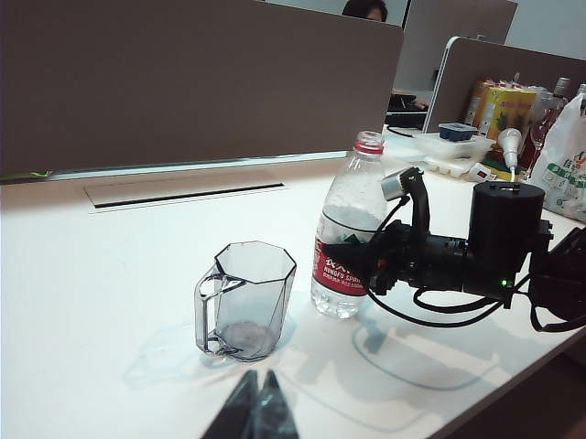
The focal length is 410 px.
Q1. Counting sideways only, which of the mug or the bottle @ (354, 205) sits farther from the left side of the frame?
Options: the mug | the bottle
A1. the bottle

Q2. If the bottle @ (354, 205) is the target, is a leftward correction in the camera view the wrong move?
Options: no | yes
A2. yes

